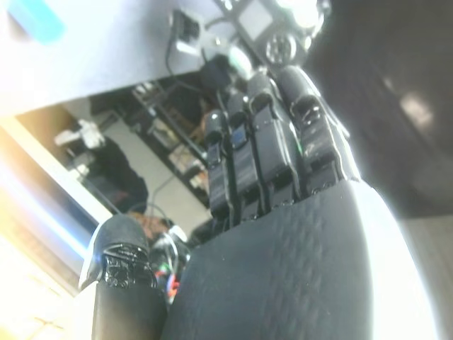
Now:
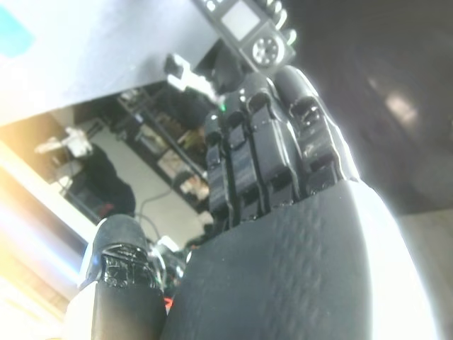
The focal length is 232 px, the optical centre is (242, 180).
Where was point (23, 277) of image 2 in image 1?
[39, 258]
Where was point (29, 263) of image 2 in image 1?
[45, 245]
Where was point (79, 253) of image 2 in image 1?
hidden
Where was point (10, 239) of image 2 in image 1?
[29, 221]
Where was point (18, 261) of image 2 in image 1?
[35, 243]
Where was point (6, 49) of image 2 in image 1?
[38, 37]
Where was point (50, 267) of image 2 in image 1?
[65, 250]
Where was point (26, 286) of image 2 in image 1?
[42, 267]
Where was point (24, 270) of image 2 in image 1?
[40, 251]
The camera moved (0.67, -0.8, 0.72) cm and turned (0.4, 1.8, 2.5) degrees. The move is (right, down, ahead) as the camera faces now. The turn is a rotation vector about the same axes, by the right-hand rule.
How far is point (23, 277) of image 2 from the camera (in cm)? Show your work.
In image 1: (39, 258)
Lens distortion: too large to triangulate
Depth by eye ≈ 38.6 cm
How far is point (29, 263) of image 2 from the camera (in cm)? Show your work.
In image 1: (45, 245)
Lens distortion: small
Without the rotation = (45, 245) rotated by (-0.4, -1.8, -2.5) degrees = (35, 258)
Shift in x = 35 - 29 = 6 px, too small to triangulate
Depth by eye ≈ 40.1 cm
